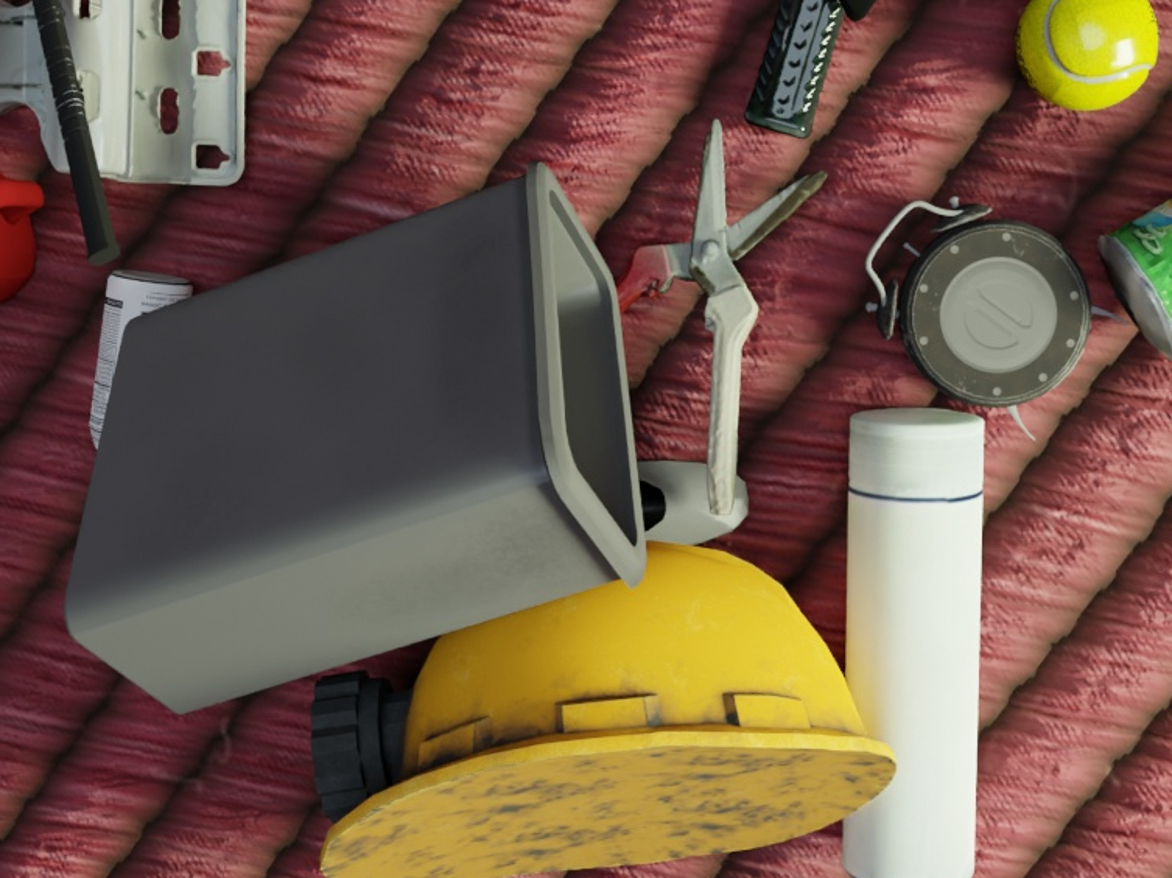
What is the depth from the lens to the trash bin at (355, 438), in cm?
64.0
